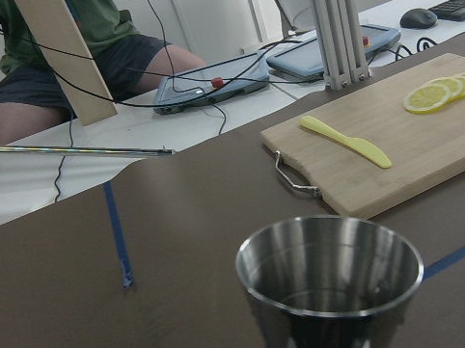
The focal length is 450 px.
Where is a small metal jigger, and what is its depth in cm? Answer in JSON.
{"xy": [331, 282], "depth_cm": 18.6}
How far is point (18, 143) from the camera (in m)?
1.182
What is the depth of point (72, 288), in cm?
45.0
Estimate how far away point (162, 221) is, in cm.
51.5
